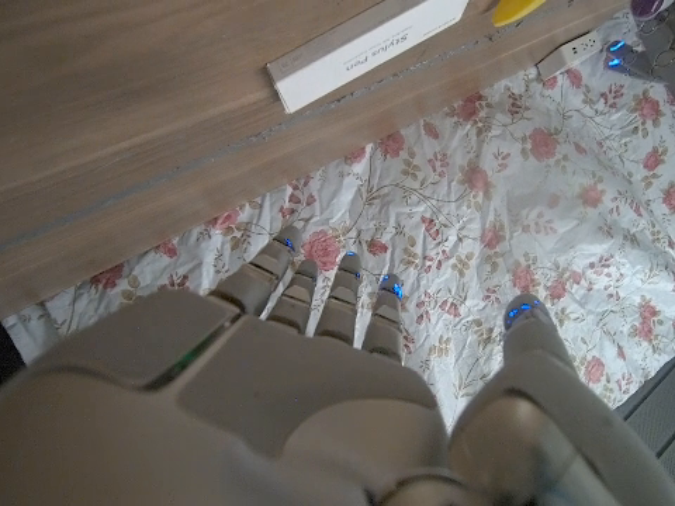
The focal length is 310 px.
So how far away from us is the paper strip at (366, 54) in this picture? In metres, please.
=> approximately 0.278 metres
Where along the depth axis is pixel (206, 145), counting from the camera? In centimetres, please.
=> approximately 33.0 centimetres
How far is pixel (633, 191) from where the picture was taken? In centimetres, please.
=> approximately 76.8 centimetres
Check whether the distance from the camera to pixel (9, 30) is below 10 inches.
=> yes
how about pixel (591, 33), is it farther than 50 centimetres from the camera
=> yes
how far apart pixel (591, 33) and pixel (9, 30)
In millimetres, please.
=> approximately 1033 millimetres
